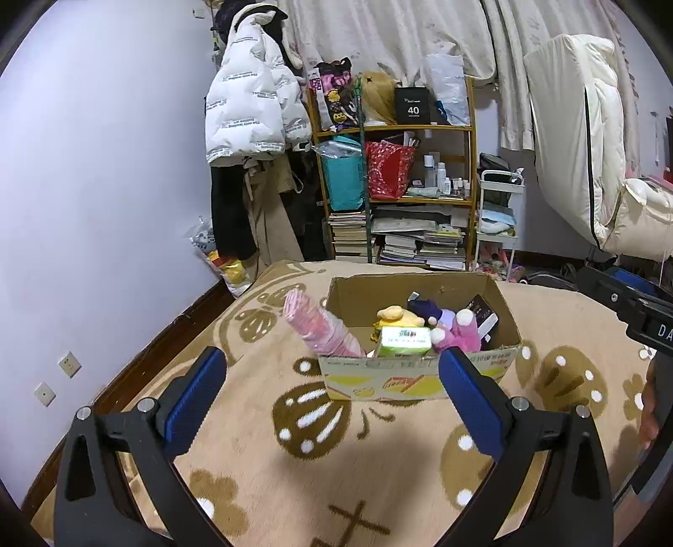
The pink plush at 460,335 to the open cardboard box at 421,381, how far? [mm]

74 millimeters

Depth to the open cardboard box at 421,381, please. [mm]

282 millimeters

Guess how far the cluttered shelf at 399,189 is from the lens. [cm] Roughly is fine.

107 centimeters

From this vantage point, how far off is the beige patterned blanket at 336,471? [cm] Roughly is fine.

25 centimeters

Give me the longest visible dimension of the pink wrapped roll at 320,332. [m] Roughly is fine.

0.09 meters

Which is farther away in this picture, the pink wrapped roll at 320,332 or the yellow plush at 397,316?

the yellow plush

